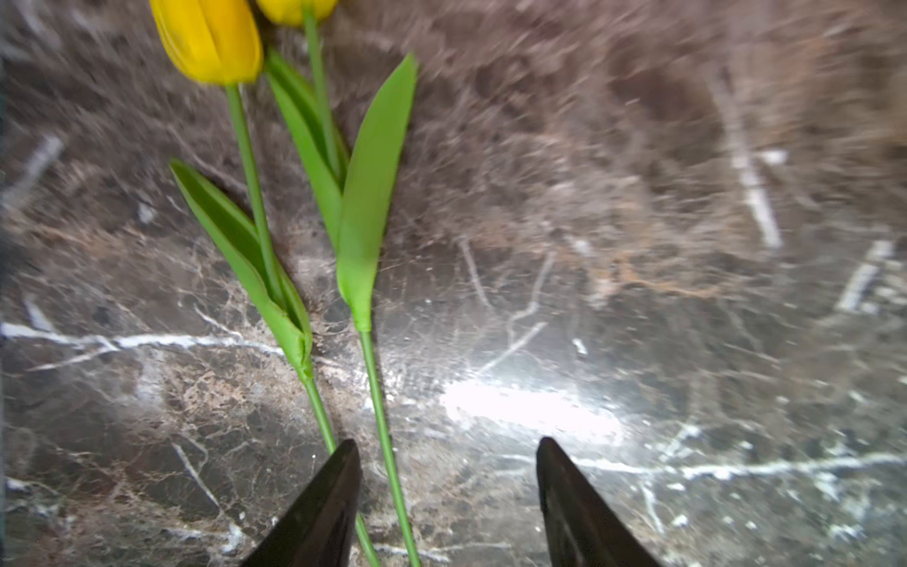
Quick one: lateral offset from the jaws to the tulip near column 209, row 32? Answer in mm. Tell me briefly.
82 mm left or so.
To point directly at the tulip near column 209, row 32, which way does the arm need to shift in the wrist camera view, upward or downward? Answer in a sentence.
I'd say up.
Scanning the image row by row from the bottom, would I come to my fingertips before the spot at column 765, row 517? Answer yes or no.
No.
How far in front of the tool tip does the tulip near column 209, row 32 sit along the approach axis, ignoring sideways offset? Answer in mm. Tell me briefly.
Something like 72 mm.
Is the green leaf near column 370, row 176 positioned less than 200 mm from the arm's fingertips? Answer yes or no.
yes
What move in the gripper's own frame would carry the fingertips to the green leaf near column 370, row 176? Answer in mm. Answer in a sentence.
Go 32 mm left, 62 mm up and 75 mm forward.
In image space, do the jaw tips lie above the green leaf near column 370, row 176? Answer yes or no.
No.
